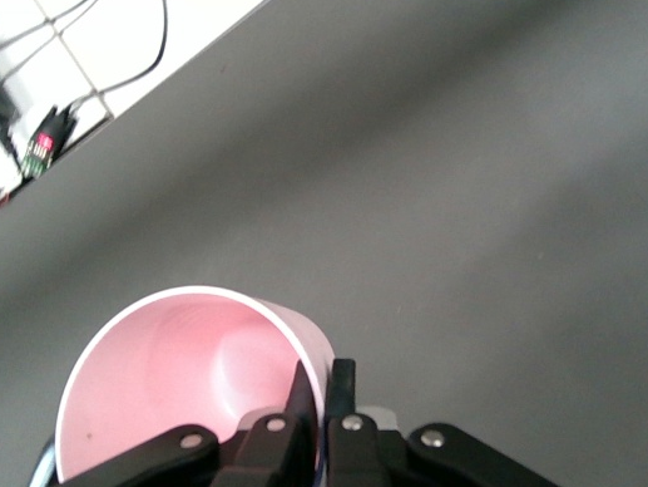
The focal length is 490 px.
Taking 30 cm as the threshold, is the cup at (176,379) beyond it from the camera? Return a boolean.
false
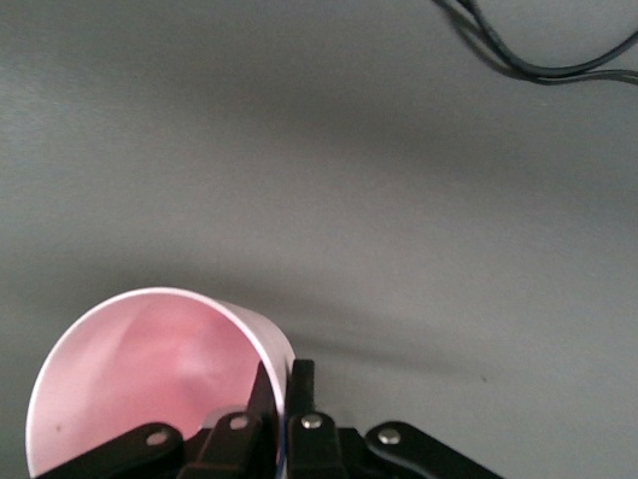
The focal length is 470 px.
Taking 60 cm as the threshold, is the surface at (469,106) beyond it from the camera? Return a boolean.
false
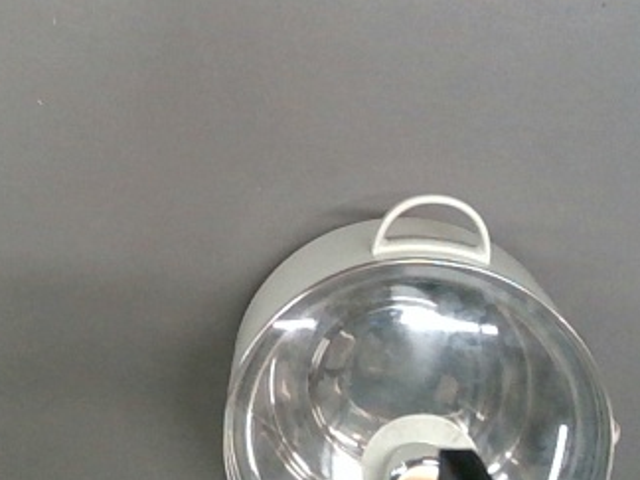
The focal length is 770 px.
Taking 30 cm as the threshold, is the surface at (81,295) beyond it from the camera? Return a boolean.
true
